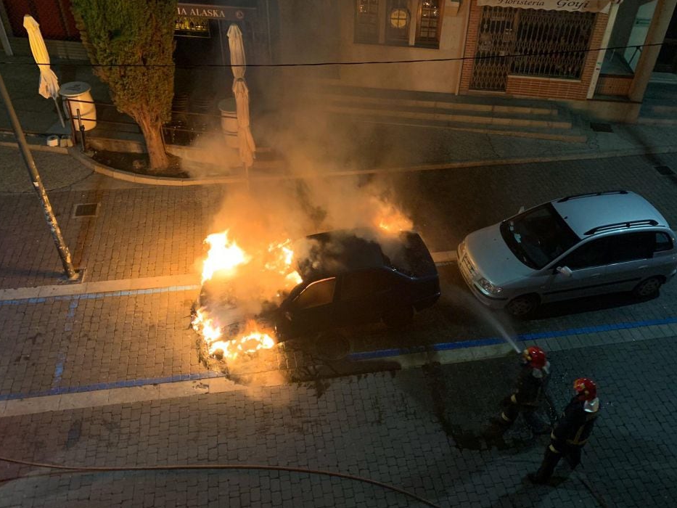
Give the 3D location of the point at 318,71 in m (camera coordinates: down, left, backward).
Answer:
(-5.65, 0.60, -17.08)

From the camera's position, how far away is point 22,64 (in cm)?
1794

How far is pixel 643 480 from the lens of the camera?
8.08 m

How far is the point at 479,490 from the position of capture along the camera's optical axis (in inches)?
314

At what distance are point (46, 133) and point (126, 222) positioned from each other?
15.9ft

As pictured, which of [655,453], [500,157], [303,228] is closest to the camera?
[655,453]

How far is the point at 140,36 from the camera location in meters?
11.6

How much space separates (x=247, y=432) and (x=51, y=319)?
4.46 metres

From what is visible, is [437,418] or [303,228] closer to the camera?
[437,418]

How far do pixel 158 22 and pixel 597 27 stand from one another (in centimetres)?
1183

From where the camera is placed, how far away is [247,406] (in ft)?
29.3

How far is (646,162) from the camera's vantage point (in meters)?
14.9

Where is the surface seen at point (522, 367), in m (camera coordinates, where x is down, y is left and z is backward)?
(1.73, -2.81, -8.48)

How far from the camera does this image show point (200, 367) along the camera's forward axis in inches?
373

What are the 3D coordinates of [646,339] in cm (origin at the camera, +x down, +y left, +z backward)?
(157, -565, -1009)

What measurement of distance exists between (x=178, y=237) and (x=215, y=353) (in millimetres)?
3482

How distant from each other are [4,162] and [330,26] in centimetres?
960

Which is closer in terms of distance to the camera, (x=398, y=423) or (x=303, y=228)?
(x=398, y=423)

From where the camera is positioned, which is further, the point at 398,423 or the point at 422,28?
the point at 422,28

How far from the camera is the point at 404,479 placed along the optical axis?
8065mm

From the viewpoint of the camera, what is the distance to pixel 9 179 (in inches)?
537

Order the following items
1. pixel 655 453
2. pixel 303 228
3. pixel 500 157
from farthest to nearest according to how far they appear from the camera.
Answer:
pixel 500 157, pixel 303 228, pixel 655 453

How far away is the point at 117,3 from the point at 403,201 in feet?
24.2
